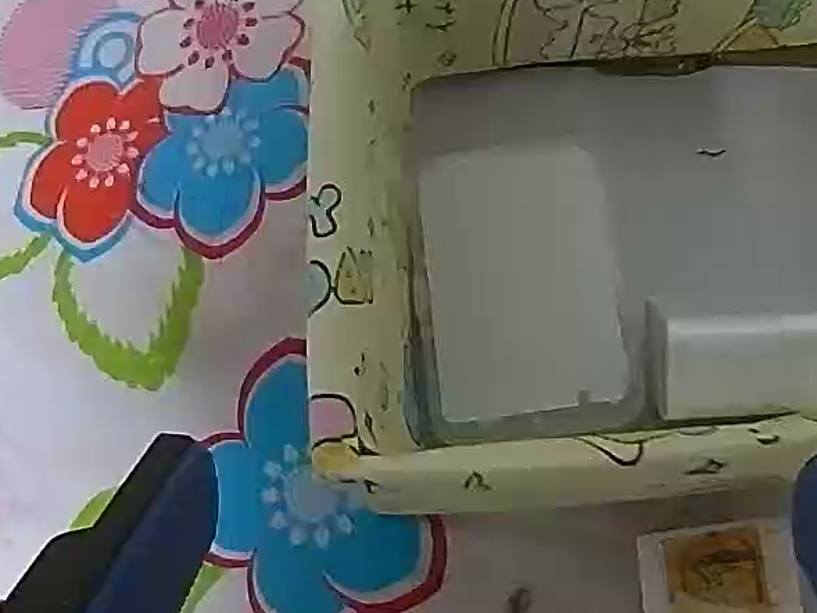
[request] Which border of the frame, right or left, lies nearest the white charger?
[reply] Right.
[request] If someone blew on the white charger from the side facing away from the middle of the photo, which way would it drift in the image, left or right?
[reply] Left.
